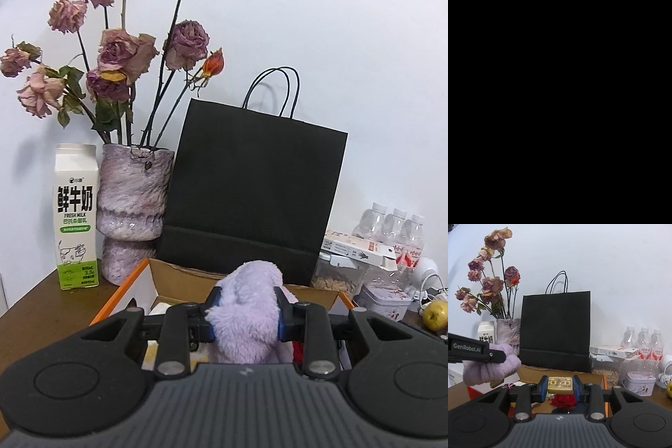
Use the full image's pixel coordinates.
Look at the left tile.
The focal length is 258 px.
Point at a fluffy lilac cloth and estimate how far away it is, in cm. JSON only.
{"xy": [248, 310], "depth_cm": 11.2}
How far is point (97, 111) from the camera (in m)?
0.317
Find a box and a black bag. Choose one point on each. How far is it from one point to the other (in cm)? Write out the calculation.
Box: at (179, 275), depth ≈ 38.9 cm
Black bag: at (254, 193), depth ≈ 38.2 cm
Gap in the image plane ≈ 17.2 cm
Depth gap = 38.9 - 38.2 = 0.7 cm
Total distance = √(gap in the image plane² + depth gap²) = √(17.2² + 0.7²) = 17.2 cm
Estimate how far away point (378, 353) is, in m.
0.061
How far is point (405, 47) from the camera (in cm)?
41.2
